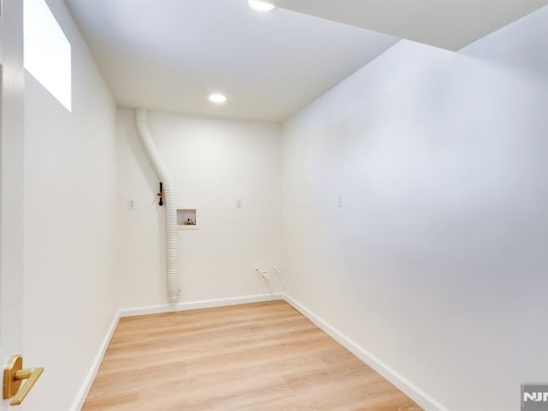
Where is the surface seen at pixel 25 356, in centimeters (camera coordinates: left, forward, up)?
(96, 106, -58)

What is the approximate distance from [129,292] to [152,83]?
7.50 feet

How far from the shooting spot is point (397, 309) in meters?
1.94

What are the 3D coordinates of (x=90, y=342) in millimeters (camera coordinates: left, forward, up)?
(1287, 1930, -963)

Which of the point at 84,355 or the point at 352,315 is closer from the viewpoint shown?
the point at 84,355

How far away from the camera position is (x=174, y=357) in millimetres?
2313

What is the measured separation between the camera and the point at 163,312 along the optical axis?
3282mm

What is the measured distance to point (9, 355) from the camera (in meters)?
0.64

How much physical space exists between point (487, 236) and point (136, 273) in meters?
3.27

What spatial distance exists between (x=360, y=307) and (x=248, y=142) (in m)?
2.38

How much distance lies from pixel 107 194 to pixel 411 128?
254 cm

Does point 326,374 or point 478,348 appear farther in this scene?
point 326,374

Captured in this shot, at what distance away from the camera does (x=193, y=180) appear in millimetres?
3391

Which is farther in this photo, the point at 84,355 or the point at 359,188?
the point at 359,188

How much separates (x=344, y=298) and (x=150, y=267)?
222cm

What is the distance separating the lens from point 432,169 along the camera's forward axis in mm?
1691

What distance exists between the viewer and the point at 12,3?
2.19 feet

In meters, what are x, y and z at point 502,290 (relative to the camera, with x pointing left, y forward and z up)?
(-1.11, 1.35, -0.42)

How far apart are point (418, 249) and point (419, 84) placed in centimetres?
106

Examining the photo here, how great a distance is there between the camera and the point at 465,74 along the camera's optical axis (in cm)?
150

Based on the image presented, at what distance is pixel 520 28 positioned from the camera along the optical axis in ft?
4.17

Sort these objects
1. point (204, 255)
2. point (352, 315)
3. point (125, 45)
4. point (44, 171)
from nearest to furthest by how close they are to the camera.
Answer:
point (44, 171) → point (125, 45) → point (352, 315) → point (204, 255)

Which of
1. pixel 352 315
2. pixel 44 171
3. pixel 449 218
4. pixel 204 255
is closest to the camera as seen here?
pixel 44 171
